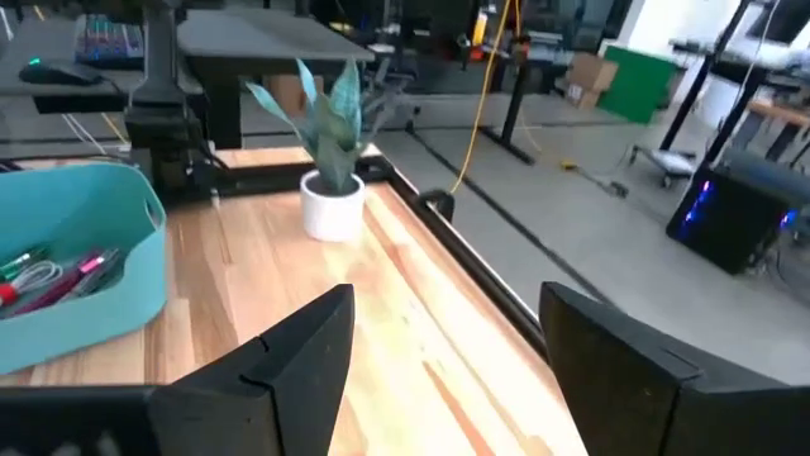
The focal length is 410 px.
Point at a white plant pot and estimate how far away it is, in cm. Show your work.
Location: (333, 213)
Opposite edges: (303, 205), (362, 205)
Span in pixels = 362 − 303 = 59 px
True span ≈ 8.6 cm
Distance from the camera = focal length × true span ÷ span in pixels = 410 × 8.6 ÷ 59 = 59.8 cm
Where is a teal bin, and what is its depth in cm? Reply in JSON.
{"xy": [82, 208], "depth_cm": 47.3}
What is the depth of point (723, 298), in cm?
212.7
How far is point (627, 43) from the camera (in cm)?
464.9
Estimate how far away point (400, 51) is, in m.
2.218
